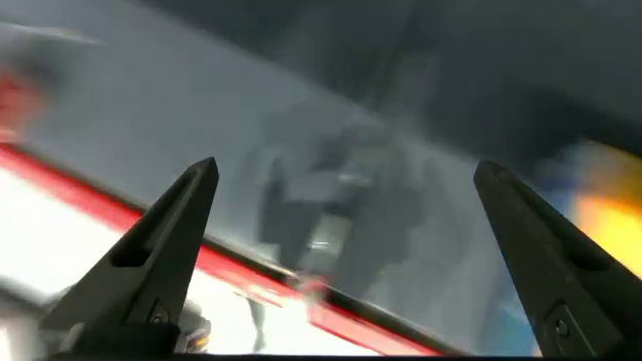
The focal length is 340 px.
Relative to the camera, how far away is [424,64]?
0.855 ft

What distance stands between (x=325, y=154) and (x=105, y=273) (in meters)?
0.182

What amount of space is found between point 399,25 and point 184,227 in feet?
0.803

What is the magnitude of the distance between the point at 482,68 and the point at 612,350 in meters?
0.244

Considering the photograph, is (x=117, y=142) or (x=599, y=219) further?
(x=117, y=142)

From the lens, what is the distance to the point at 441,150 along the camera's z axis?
0.807ft

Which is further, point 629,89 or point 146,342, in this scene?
point 629,89

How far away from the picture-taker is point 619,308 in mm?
65

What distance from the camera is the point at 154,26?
0.258m

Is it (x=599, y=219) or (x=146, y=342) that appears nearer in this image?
(x=146, y=342)

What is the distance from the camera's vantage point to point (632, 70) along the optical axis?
26.6cm

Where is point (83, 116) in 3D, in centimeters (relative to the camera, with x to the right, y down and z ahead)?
(-17.4, -4.8, 24.2)

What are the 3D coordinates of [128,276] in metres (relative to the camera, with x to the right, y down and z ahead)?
(-0.041, 0.021, 0.071)

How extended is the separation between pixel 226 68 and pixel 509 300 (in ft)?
0.858

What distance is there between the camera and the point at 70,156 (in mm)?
237

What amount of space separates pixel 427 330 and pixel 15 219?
0.297 m

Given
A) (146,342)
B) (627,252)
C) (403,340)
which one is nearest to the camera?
(146,342)

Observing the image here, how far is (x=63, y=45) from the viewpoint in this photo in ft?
0.826

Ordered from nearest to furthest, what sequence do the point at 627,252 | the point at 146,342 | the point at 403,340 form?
1. the point at 146,342
2. the point at 627,252
3. the point at 403,340

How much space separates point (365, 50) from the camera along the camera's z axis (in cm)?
26.1

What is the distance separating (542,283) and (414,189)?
15.7 cm

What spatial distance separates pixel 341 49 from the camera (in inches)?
10.25

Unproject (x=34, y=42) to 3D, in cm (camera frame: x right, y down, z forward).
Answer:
(-21.9, -10.6, 25.2)
